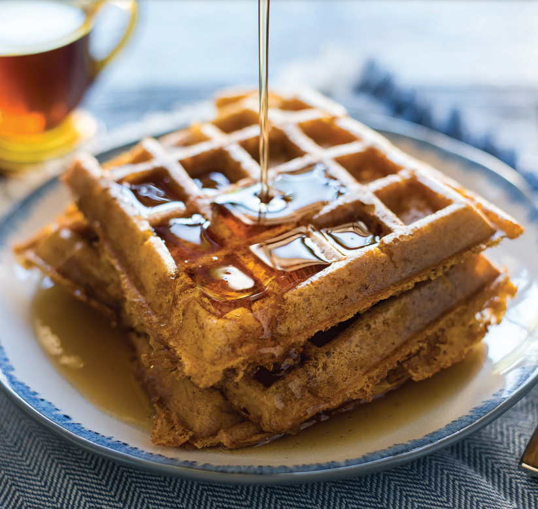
The range from the camera to the bottom waffle at (307,370) is 24.9 cm.
Comparing the spot at (235,119) and the spot at (255,397), the more distant object is the spot at (235,119).
Judging by eye, the spot at (332,376) is 25.0 cm from the camera.
